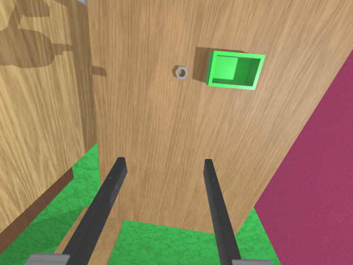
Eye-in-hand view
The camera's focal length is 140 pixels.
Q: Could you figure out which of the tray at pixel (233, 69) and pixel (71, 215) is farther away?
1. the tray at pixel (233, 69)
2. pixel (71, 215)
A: 2. pixel (71, 215)
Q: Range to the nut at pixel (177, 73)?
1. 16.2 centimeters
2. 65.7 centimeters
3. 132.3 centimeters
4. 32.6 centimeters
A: 4. 32.6 centimeters
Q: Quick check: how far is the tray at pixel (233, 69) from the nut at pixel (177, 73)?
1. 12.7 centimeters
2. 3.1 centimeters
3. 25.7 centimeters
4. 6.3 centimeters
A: 1. 12.7 centimeters
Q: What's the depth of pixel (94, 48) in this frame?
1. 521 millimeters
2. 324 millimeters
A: 2. 324 millimeters
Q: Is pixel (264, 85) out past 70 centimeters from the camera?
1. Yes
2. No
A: 2. No
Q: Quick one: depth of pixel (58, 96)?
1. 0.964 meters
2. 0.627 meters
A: 2. 0.627 meters
